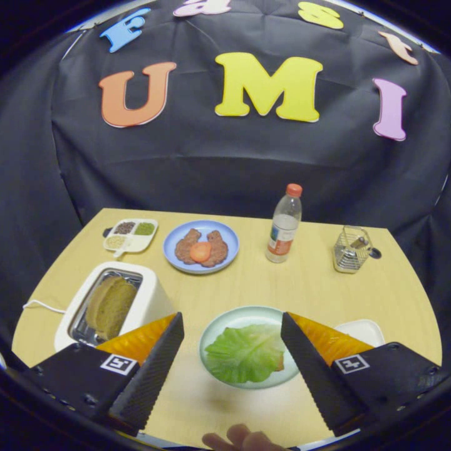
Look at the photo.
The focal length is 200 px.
Moving straight from the camera at a steady speed, which of the bottle near (287, 218) or the green lettuce leaf would be reached sooner?
Answer:
the green lettuce leaf
Which statement about distance from the camera is false: the bottle near (287, 218) is nearer or the green lettuce leaf is nearer?
Answer:
the bottle is nearer
If a loop walks image rows from top to bottom, which of the green lettuce leaf or the bottle near (287, 218) does it hit last?
Answer:
the green lettuce leaf
